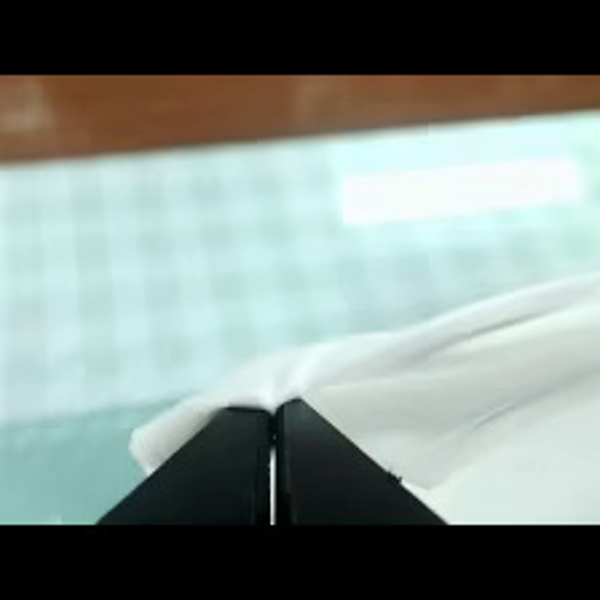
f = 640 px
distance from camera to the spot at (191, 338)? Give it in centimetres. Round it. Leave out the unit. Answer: 72
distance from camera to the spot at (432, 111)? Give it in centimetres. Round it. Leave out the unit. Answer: 92
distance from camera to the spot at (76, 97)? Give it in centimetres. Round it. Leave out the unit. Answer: 88
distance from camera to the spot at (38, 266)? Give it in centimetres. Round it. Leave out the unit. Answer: 75
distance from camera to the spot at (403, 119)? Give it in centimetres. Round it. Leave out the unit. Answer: 91
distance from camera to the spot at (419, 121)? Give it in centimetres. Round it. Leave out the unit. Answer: 91
